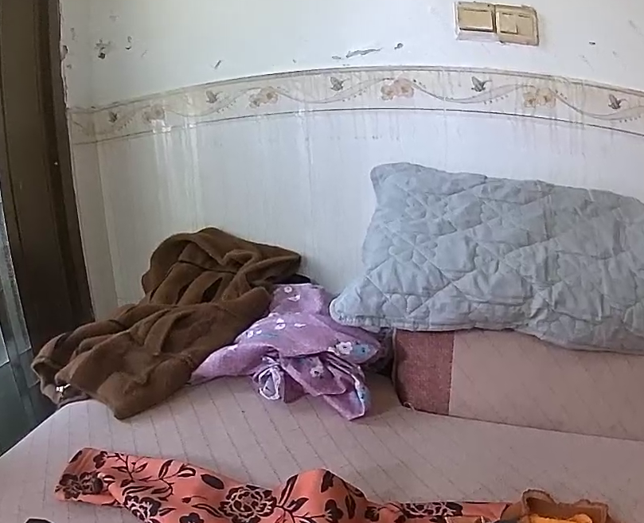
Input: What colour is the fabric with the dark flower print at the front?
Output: Orange
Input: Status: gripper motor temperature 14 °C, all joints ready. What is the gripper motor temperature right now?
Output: The gripper motor temperature is 14 °C.
Input: From the camera, how far is the brown garment @ (x=160, y=329)? Round it. Answer in a sentence.
Output: It's 76 centimeters away.
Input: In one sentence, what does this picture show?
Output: It shows rumpled clothes and a quilted pillow on a pale padded surface beside a worn white wall.
Input: What is the distance between point (x=417, y=138) and the grey quilted pillow @ (x=518, y=266), measured point to point? Round it. Tell me briefly.
Output: 39 centimeters
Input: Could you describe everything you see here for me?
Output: Some clothes lie on a pale, padded surface against a white wall: a brown garment, a purple floral one and an orange piece with dark flowers. A pale blue-grey quilted pillow rests on a pinkish block to the right. The wall is scuffed and has a decorative border with birds and flowers, with switches above it.
